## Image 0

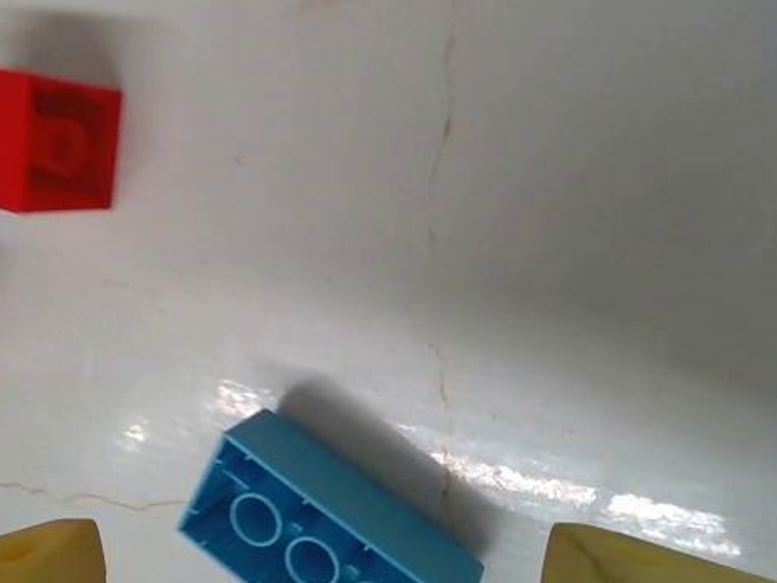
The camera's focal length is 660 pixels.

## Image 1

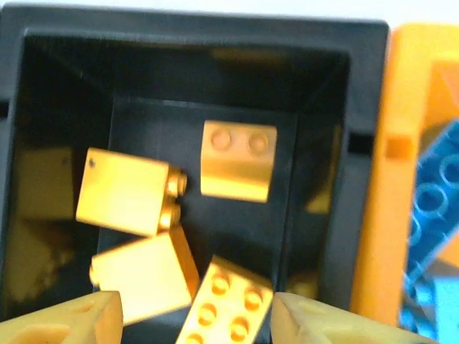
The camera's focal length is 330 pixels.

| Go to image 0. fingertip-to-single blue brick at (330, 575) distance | 5.8 centimetres |
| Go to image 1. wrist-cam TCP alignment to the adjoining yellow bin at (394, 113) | Right 5.4 centimetres; up 5.0 centimetres |
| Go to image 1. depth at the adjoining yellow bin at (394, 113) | 9.1 centimetres |
